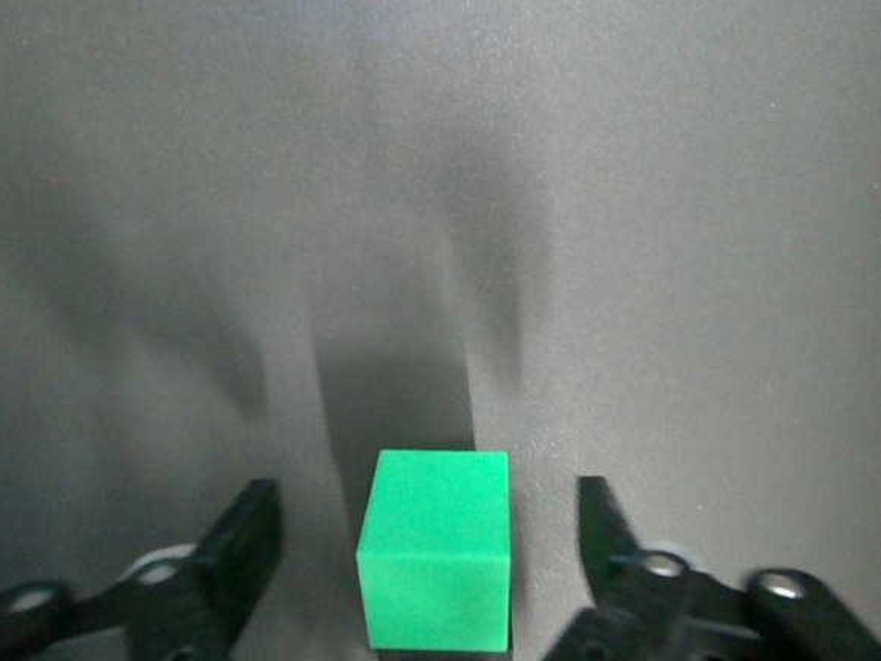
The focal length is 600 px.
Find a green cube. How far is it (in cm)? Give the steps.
Position in the image: (435, 546)
Edge pixels: (357, 551), (510, 551)
Size in the image = 510 − 357 = 153 px
Physical size ≈ 3.2 cm
Distance = focal length × physical size / size in the image = 600 × 3.2 / 153 = 12.5 cm
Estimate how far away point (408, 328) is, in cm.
18.7
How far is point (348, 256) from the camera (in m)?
0.18
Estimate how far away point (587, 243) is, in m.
0.19
